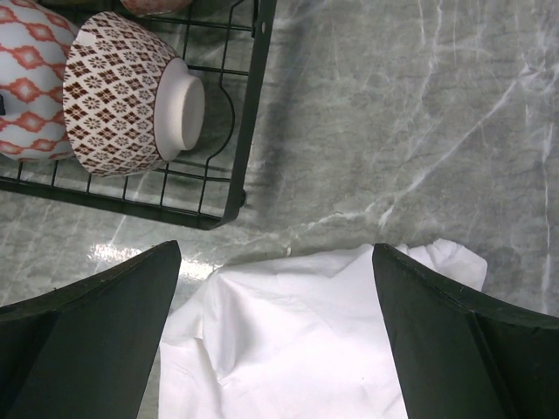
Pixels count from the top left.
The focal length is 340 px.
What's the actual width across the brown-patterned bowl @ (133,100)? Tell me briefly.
About 9.4 cm.
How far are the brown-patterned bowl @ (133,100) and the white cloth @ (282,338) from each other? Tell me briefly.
approx 22.7 cm
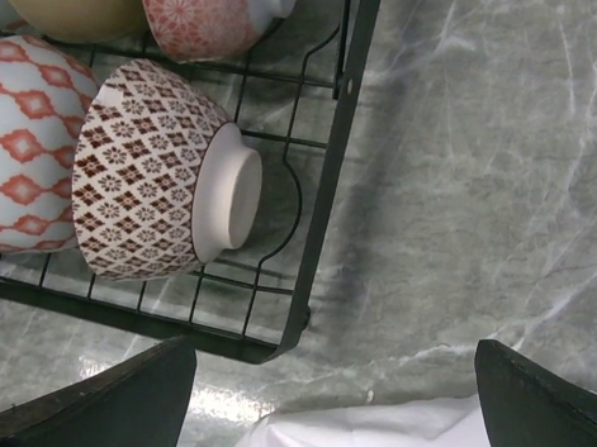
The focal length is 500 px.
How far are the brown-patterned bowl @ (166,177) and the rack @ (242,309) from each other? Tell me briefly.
approx 12.5 cm
